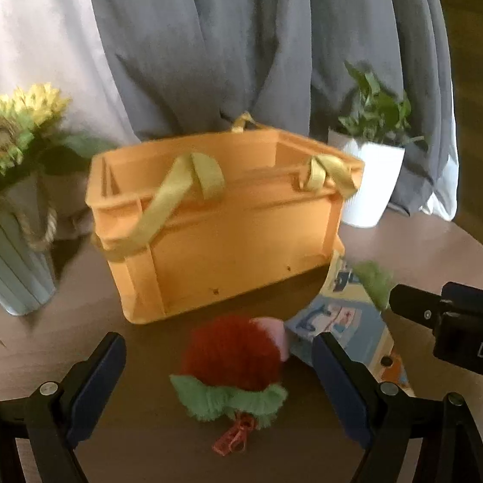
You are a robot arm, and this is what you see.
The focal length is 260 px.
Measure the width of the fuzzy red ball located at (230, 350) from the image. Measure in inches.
It measures about 2.6 in.
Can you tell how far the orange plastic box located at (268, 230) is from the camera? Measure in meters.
0.262 m.
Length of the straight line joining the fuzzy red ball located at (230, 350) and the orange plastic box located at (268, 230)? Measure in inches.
That's roughly 5.5 in.
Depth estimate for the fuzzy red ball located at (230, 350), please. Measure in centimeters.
Looks like 16.4 cm.
